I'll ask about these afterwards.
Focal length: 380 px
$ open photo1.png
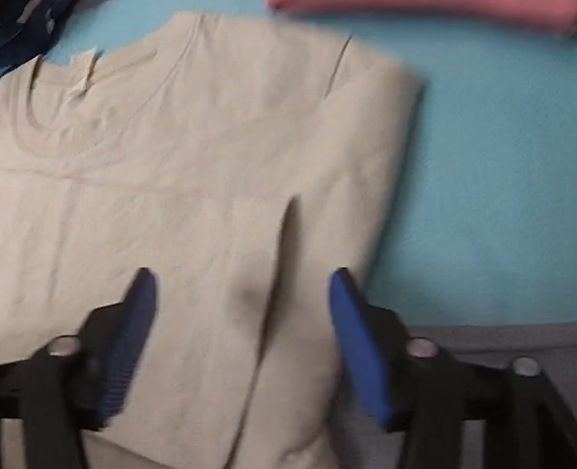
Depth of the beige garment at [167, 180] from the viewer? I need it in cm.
18.3
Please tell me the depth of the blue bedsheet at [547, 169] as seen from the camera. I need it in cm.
14.1
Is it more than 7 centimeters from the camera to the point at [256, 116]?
Yes.
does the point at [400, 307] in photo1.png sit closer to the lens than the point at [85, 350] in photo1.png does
No.
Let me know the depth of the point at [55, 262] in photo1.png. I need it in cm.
18.8
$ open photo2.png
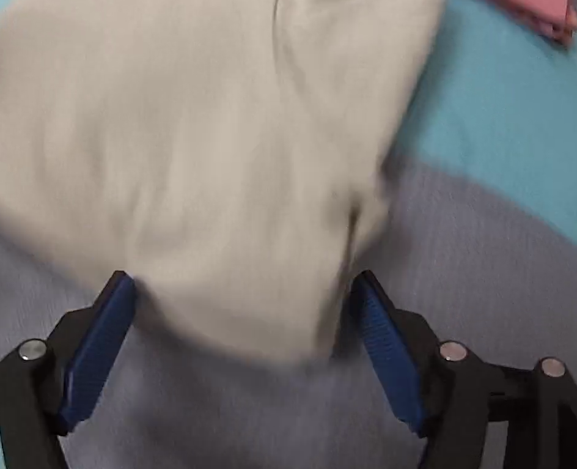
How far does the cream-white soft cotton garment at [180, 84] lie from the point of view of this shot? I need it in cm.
13.6
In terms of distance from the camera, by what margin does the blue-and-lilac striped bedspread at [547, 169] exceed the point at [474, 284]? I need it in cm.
2.4
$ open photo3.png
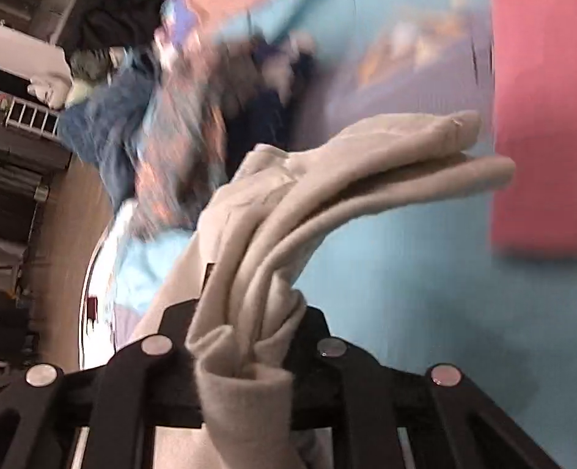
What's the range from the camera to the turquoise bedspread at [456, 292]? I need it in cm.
26.7
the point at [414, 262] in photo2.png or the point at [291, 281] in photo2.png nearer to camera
point at [291, 281] in photo2.png
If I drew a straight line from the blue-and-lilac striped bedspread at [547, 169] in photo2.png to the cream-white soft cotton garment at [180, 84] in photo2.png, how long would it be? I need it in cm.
17.9
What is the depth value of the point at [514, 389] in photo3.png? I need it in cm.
21.5
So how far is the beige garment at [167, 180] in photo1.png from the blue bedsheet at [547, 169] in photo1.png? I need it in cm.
18.6
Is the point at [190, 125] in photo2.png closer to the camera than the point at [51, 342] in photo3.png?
Yes.
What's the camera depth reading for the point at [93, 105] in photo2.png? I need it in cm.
13.2
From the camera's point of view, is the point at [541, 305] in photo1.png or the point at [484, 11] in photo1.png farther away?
point at [484, 11] in photo1.png
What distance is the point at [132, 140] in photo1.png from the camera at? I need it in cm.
20.0
